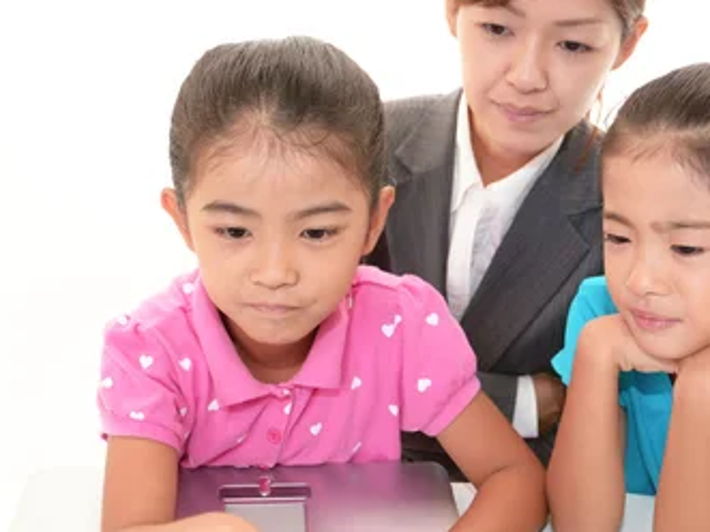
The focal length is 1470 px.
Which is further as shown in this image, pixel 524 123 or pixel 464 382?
pixel 524 123

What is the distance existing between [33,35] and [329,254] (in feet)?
6.90

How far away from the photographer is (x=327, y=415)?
1.51 m

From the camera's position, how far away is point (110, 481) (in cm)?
137

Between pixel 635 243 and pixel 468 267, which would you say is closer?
pixel 635 243

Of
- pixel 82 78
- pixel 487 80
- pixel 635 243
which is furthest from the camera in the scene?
pixel 82 78

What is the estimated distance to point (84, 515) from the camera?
4.61ft

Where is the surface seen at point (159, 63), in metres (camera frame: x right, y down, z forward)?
(-0.43, -0.45, 3.24)

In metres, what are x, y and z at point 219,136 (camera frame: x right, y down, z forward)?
(-0.13, -0.12, 1.36)

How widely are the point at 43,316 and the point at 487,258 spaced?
4.10ft

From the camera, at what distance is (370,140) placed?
142 cm

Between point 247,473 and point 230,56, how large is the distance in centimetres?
41

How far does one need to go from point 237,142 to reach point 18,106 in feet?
6.65

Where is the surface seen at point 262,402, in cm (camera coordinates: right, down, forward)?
(-9, 14, 149)

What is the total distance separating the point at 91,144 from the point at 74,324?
47cm

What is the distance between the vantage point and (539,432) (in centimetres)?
199

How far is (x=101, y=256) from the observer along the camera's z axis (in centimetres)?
313

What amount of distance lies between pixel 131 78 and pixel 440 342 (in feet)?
6.18

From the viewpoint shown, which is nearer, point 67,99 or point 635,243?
point 635,243

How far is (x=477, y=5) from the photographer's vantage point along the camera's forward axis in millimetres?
1780

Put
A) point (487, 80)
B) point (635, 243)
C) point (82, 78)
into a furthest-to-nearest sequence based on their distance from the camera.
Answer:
point (82, 78)
point (487, 80)
point (635, 243)

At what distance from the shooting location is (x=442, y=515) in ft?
4.55

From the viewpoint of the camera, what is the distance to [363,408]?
152 centimetres
